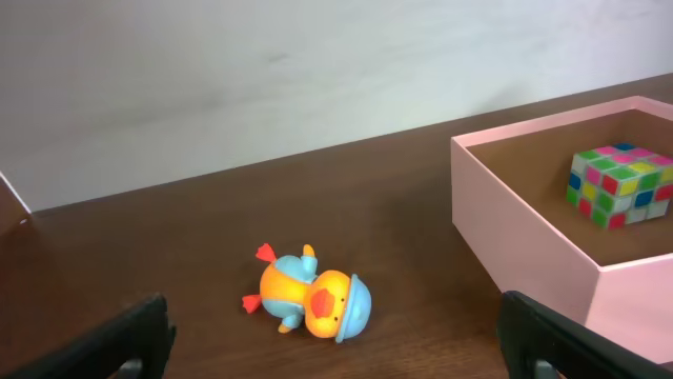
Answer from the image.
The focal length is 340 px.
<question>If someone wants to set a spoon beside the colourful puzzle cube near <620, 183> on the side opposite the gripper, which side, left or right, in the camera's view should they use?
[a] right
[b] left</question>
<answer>[a] right</answer>
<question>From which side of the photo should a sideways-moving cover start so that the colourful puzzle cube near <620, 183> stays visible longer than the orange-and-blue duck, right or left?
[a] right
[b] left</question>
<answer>[b] left</answer>
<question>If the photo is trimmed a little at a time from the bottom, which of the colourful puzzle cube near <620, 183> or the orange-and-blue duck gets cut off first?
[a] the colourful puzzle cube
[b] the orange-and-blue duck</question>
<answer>[b] the orange-and-blue duck</answer>
